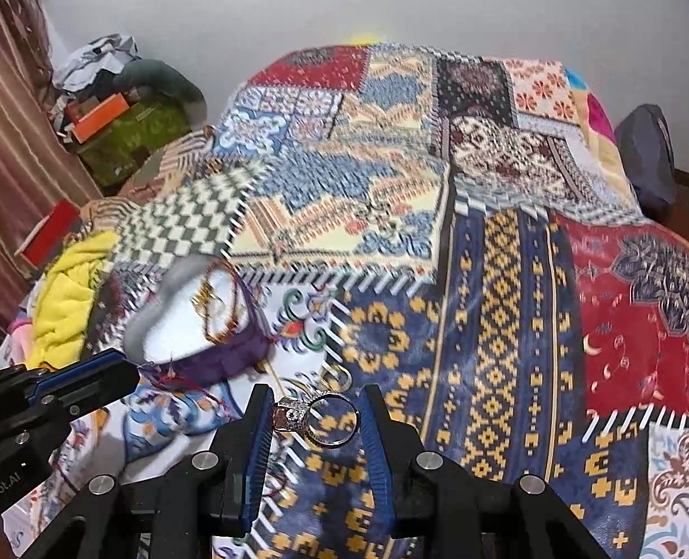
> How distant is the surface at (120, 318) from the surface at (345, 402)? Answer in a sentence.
The estimated distance from the surface at (120, 318) to the surface at (345, 402) is 0.224m.
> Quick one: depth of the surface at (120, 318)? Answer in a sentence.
The surface at (120, 318) lies at roughly 0.267m from the camera.
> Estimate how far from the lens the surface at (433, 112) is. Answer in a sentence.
In camera coordinates, the surface at (433, 112) has a depth of 0.519m.
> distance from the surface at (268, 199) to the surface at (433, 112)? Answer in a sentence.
The vector from the surface at (268, 199) to the surface at (433, 112) has a length of 0.380m.
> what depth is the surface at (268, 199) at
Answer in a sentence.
Relative to the camera, the surface at (268, 199) sits at a depth of 0.290m.
